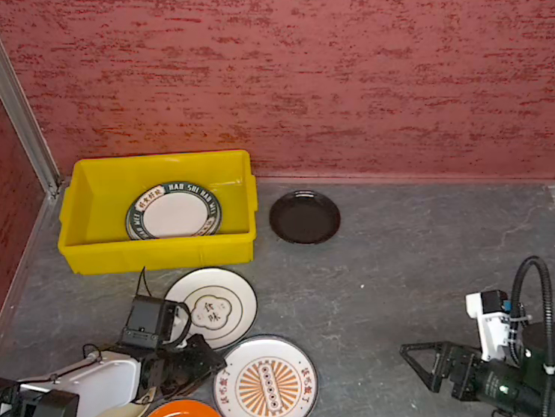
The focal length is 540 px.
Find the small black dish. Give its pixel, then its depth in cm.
(302, 215), 116.7 cm
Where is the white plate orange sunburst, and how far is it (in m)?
(262, 385), 0.925 m
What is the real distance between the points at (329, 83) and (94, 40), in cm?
45.4
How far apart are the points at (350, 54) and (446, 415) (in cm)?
66.7
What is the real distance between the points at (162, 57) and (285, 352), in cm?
59.9
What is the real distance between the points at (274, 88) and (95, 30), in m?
0.35
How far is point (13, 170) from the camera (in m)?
1.14
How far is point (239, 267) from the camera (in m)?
1.10
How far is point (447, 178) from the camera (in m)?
1.30
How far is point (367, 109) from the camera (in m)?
1.13
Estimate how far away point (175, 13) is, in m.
0.96
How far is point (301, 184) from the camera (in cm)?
125.6
